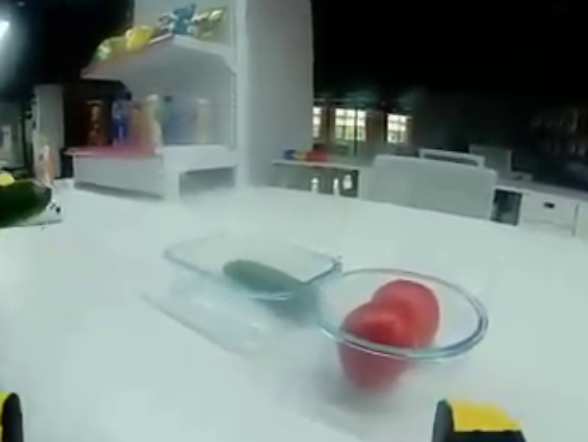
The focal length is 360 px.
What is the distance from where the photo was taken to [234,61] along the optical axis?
1.27m

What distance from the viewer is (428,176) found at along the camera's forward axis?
116.8 cm

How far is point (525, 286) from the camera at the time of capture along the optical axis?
1.678ft

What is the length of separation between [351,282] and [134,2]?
1.88 m

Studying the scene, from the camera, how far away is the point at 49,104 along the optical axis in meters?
5.18

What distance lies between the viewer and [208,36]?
1236 mm

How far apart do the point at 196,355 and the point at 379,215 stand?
0.76 meters

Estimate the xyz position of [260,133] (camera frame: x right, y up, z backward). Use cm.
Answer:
(-28.9, 79.8, -322.0)

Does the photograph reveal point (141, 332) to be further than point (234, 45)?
No

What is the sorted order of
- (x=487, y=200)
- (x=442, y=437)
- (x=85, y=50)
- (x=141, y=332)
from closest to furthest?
(x=442, y=437)
(x=141, y=332)
(x=487, y=200)
(x=85, y=50)

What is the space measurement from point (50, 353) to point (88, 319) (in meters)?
0.08

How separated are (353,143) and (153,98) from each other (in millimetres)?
3280

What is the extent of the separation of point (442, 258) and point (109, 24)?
5.06 m

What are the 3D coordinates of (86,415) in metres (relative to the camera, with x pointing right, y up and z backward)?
(-0.152, -0.152, -0.215)

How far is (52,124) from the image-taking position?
17.708 ft

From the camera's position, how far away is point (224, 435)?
22.3 centimetres

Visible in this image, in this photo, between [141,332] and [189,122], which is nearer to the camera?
[141,332]

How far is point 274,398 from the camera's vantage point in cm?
27.0

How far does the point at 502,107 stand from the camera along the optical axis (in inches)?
128.09

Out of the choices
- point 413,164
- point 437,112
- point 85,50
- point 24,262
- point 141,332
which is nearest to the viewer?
point 141,332

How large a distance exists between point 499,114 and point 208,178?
331.6 centimetres

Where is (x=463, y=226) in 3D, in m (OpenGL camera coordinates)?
(0.466, -0.012, -0.913)

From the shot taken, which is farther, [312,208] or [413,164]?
[413,164]
